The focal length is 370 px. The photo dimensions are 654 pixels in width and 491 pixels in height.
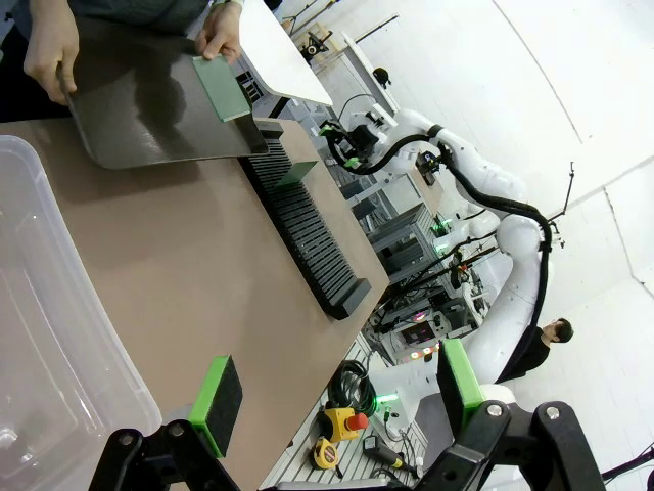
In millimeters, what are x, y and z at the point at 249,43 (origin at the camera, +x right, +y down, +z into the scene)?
(-263, -708, 1112)

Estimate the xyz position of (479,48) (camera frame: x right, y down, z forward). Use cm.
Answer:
(169.9, -224.3, 344.6)

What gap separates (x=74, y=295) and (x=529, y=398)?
4362mm

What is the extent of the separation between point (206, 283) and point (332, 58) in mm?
4066

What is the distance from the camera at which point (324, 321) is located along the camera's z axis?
765 mm

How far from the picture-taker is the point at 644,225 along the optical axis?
334.7cm

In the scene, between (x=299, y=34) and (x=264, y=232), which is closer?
(x=264, y=232)

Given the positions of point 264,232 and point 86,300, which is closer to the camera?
point 86,300

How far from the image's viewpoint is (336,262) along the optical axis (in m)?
0.873

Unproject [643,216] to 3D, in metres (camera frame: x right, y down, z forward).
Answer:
(3.869, -0.420, 3.321)

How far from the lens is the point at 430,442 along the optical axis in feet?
3.855

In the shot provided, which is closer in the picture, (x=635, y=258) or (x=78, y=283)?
(x=78, y=283)

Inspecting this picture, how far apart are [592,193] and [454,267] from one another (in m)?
2.535

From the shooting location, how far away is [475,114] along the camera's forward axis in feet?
12.237

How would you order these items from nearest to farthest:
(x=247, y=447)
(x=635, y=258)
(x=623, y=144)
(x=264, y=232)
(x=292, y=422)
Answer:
(x=247, y=447), (x=292, y=422), (x=264, y=232), (x=623, y=144), (x=635, y=258)

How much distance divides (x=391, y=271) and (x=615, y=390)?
271.1 cm

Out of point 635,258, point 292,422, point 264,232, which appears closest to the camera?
point 292,422

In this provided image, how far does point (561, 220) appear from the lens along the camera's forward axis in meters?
3.768

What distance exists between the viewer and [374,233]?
2.970 m

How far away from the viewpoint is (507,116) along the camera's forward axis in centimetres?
361.0

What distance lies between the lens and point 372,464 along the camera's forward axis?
0.879 meters

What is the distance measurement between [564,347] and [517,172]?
215.3 centimetres

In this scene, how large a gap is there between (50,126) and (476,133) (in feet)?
13.627
